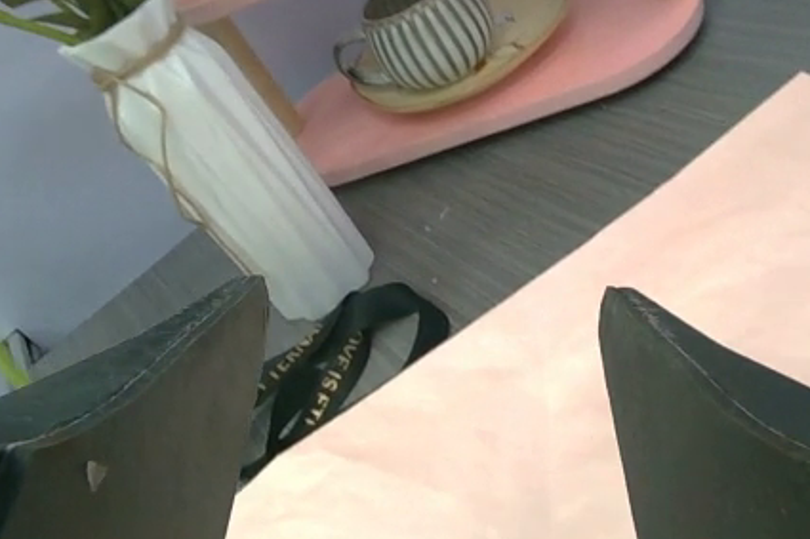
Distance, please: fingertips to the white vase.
roughly 31.6 cm

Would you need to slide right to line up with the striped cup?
no

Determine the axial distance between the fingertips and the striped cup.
roughly 37.7 cm

